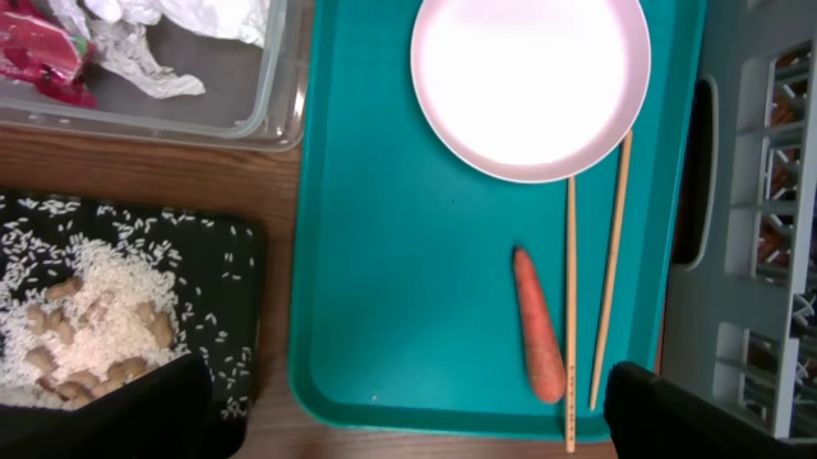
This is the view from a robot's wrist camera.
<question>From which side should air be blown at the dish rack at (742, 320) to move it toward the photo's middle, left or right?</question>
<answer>right</answer>
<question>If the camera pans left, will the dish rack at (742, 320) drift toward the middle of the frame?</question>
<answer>no</answer>
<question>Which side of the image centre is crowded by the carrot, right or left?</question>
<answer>right</answer>
